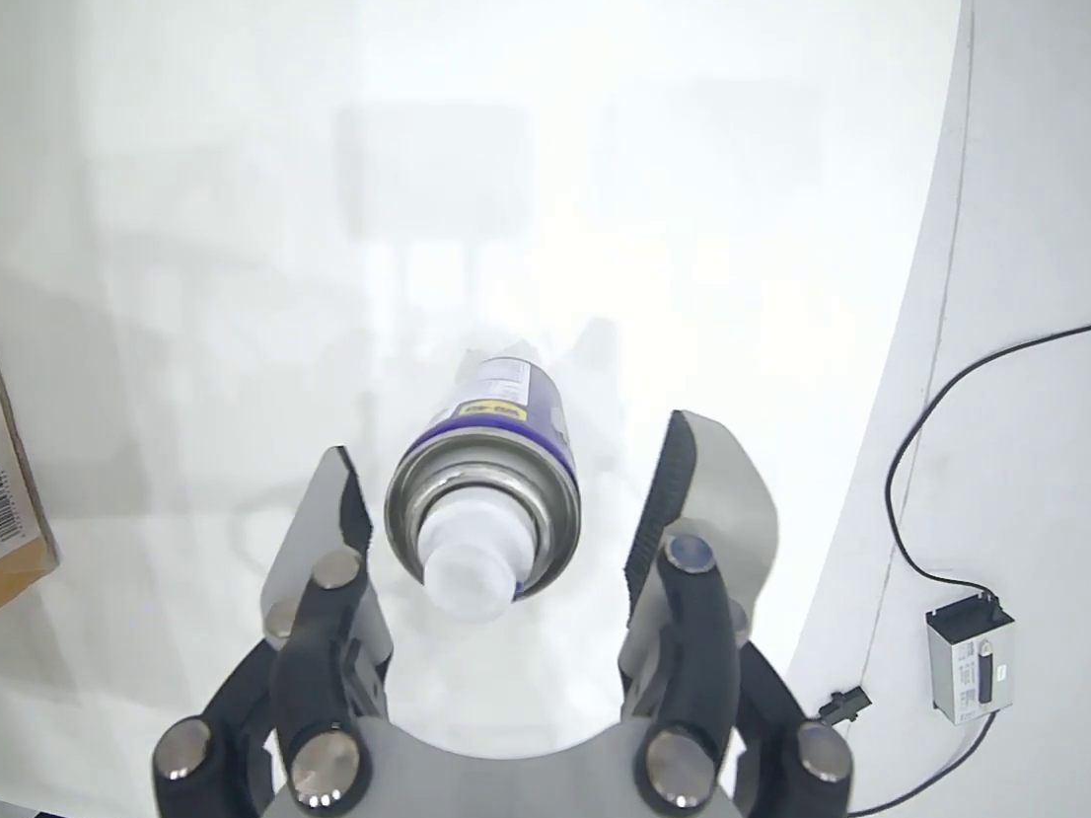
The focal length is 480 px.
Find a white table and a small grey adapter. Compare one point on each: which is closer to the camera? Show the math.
White table: pixel (202, 148), depth ≈ 16.2 cm
Small grey adapter: pixel (970, 653), depth ≈ 78.5 cm
Depths: 16.2 < 78.5
Answer: white table
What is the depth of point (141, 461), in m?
0.20
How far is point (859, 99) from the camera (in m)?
0.15
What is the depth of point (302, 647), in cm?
7.4
